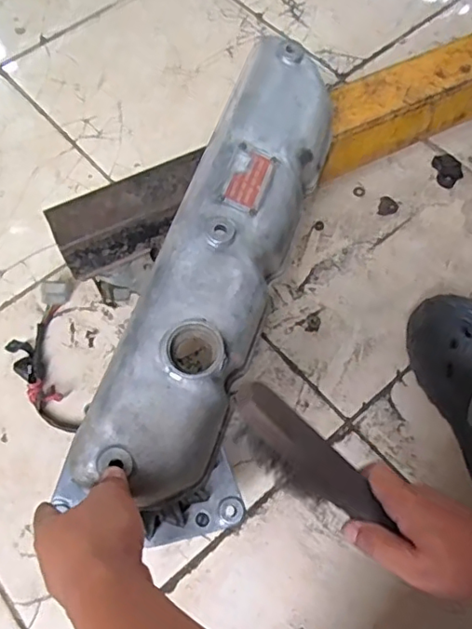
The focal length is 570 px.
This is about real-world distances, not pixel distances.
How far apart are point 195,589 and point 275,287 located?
0.368 metres

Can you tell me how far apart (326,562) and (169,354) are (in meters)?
0.297

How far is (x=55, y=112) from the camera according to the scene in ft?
2.829

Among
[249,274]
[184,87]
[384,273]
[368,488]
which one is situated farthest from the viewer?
[184,87]

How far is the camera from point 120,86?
2.921 ft

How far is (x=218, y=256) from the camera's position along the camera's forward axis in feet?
1.644

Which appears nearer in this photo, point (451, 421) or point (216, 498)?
point (216, 498)

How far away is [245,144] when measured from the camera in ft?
1.767

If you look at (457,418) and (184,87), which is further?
(184,87)

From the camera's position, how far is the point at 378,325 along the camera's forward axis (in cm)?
70.2

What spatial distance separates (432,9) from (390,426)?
72.7cm

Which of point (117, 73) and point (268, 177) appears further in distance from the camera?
point (117, 73)

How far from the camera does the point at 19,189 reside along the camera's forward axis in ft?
2.631

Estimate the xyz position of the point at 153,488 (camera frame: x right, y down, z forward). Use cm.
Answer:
(-6.5, 13.7, 44.3)

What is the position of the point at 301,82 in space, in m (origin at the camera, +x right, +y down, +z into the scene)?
(0.064, -0.230, 0.572)

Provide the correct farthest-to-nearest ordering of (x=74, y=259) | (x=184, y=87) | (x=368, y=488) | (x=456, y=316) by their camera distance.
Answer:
(x=184, y=87), (x=456, y=316), (x=74, y=259), (x=368, y=488)

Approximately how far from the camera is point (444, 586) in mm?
389

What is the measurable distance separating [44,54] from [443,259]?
2.272ft

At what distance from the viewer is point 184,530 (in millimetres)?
508

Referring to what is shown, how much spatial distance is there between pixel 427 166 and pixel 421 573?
1.955 ft

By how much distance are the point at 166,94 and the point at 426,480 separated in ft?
2.181

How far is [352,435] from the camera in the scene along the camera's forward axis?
0.654m

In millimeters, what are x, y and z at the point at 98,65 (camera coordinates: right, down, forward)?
(-219, -396, 912)
